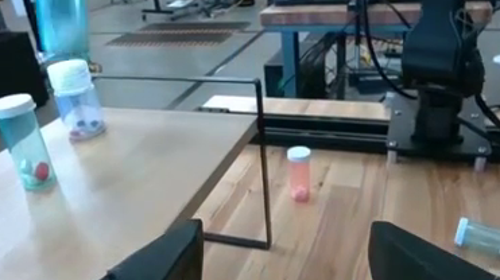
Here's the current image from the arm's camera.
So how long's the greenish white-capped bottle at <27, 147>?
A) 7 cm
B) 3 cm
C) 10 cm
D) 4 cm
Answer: A)
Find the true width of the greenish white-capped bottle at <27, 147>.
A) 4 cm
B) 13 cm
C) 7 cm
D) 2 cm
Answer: D)
